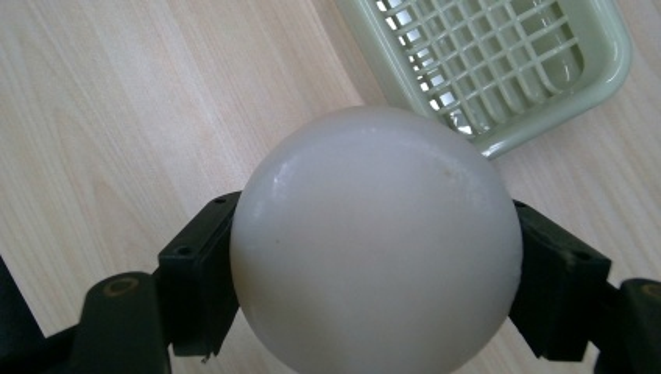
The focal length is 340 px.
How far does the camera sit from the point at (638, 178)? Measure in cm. ~16 centimeters.
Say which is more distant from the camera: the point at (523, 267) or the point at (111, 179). The point at (111, 179).
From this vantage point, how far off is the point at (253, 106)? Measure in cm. ~17 centimeters.
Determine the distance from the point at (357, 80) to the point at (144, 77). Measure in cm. ~11 centimeters.
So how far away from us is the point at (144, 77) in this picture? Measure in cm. ~17 centimeters.
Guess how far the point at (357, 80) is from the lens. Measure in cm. ~17 centimeters.
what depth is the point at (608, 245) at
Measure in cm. ~16 centimeters.
